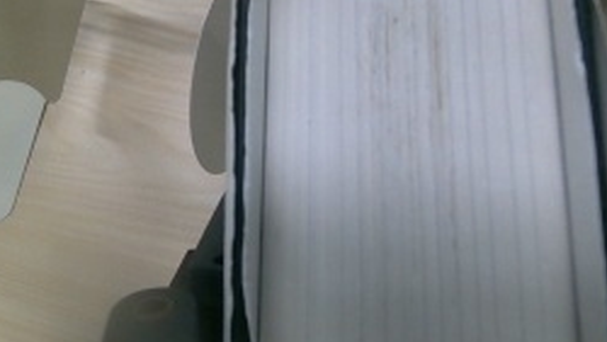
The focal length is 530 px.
Question: The point at x=180, y=122 vs the thick book located at x=418, y=187: is the first one farther from the camera? Yes or no?
Answer: yes

Question: Along the viewing direction, how far away is the point at x=569, y=275 in m? Tell me briefly.
Answer: Depth: 0.063 m.

Question: What's the depth of the point at x=583, y=47 in this frame in m? Tell me briefly.
Answer: Close to 0.068 m.

Question: Less than 0.12 m between the lens and the point at x=74, y=229? Yes or no?
Answer: no

Question: depth from camera for the point at x=382, y=168
Report lengths in m. Tell me briefly.
Answer: It's 0.069 m away.

Question: Which is closer to where the photo was taken from, the point at x=18, y=10 or the point at x=396, y=127? Tell me briefly.
Answer: The point at x=396, y=127 is in front.

Question: What distance separates the thick book located at x=418, y=187 from the point at x=18, y=10 in m? Tell me briefly.
Answer: 0.243 m or so.

Question: Based on this photo, what's the distance between the point at x=583, y=47 and the point at x=74, y=229 in m? Tell me briefly.
Answer: I'd say 0.282 m.

